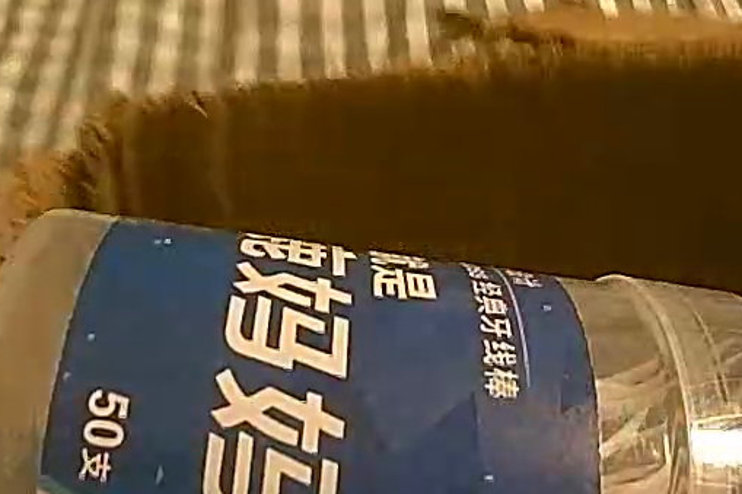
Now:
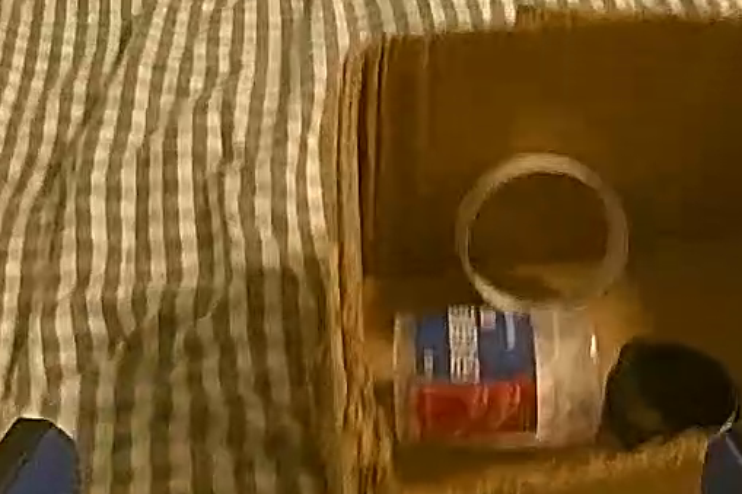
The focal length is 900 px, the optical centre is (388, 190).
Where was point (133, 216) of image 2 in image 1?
out of view
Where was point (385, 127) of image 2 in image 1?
hidden
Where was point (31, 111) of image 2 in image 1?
out of view
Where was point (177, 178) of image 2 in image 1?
out of view
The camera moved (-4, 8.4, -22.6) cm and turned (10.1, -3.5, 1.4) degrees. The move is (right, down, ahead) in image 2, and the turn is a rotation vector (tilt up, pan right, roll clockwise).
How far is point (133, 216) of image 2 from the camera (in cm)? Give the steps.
In image 1: out of view, so can't triangulate
Depth by eye ≈ 50.9 cm
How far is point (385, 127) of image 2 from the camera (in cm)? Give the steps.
In image 1: hidden, so can't triangulate
Depth by eye ≈ 42.4 cm
